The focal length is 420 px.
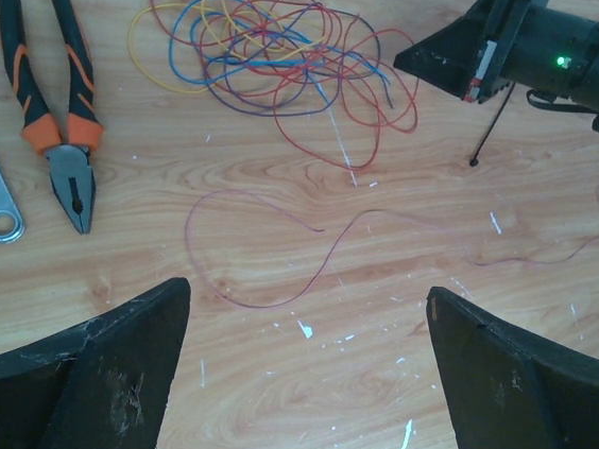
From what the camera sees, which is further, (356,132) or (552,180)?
(552,180)

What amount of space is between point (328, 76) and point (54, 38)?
0.805 feet

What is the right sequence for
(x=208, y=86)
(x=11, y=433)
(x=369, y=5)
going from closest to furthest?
(x=11, y=433) → (x=208, y=86) → (x=369, y=5)

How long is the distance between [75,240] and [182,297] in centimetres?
22.1

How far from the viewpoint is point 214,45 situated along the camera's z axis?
0.394 m

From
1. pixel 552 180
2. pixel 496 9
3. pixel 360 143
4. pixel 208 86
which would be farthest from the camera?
pixel 552 180

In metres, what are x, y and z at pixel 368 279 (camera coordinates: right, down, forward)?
(0.065, 0.053, 0.393)

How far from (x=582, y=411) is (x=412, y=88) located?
44.6 centimetres

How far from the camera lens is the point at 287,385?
0.347 meters

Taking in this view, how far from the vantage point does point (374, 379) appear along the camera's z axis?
373 millimetres

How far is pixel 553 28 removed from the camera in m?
0.306

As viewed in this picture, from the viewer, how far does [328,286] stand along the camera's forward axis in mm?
379

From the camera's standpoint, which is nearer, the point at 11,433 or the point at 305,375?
the point at 11,433

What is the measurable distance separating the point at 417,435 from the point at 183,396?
21.8 cm

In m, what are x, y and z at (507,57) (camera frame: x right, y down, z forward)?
(0.163, -0.131, 0.324)

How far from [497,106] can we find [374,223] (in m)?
0.238

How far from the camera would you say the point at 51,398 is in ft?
0.234

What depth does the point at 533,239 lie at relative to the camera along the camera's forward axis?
475 mm

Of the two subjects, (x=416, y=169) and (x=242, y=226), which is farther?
(x=416, y=169)

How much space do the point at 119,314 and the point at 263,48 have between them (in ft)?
1.187

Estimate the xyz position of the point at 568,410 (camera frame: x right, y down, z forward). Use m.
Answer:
(0.044, 0.030, 0.065)

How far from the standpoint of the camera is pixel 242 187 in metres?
0.373

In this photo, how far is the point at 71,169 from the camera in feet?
1.034
